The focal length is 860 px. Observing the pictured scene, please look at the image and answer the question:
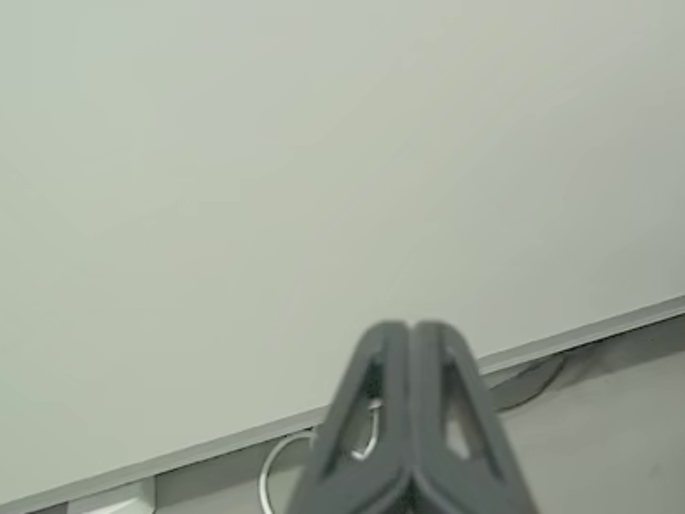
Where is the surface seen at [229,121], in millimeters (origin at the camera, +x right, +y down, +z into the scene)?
(-94, -113, 734)

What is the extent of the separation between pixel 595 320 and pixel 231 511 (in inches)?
17.10

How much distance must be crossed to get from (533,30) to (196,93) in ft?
0.914

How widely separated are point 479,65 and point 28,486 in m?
0.650

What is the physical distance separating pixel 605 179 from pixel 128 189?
41.7 cm

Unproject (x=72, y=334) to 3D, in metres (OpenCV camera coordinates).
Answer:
(-0.259, 0.075, 0.842)

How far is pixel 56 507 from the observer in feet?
3.466

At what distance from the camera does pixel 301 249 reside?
2.588ft

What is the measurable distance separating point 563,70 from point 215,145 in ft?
0.975

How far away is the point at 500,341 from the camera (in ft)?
2.711

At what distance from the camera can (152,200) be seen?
0.771m

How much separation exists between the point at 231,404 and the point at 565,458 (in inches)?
13.25

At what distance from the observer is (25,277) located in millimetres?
813

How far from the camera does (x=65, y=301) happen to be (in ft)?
2.706

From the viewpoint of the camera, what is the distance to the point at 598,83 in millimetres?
703

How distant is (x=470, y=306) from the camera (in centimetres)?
80.7

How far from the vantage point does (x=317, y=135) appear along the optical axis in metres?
0.735

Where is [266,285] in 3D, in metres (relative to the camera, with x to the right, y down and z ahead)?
(-0.072, 0.027, 0.809)
